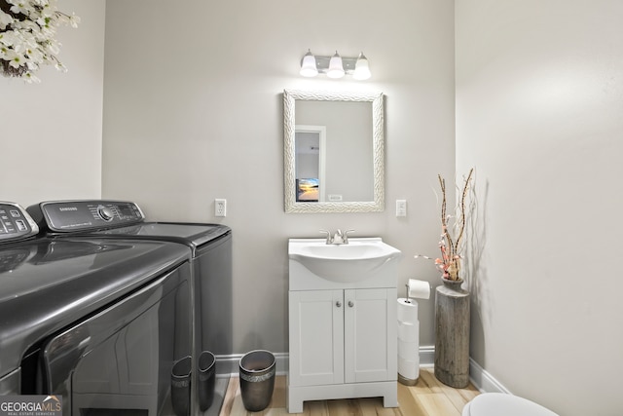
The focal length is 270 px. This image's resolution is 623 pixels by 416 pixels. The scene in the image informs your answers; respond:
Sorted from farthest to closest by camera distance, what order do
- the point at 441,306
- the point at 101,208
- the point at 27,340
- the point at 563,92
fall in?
the point at 441,306 > the point at 101,208 > the point at 563,92 > the point at 27,340

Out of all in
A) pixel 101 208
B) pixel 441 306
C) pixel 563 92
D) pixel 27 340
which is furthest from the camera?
pixel 441 306

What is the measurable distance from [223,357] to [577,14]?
2311mm

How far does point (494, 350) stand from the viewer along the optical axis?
158cm

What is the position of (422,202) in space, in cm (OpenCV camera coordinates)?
(80, -4, 193)

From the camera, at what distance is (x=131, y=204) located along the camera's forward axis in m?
1.68

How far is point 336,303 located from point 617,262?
3.76 ft

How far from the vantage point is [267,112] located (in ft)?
6.04

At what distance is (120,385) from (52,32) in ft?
4.28

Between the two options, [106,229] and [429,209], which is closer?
[106,229]

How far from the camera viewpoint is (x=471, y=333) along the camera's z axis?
178 centimetres

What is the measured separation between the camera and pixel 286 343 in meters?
1.85

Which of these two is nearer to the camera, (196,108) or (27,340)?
(27,340)

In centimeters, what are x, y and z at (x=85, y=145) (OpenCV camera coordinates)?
(-135, -37, 161)

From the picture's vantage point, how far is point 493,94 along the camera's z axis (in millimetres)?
1597

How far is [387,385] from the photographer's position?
1.52 meters

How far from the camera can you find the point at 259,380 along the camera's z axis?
1.48 m

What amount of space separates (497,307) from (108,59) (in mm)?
2856

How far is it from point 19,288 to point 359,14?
224 cm

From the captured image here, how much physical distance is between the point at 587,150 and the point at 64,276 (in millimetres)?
1712

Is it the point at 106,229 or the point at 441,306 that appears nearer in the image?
the point at 106,229

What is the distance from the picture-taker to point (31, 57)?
3.31 ft

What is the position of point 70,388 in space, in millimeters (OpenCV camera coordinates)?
(-417, 312, 467)
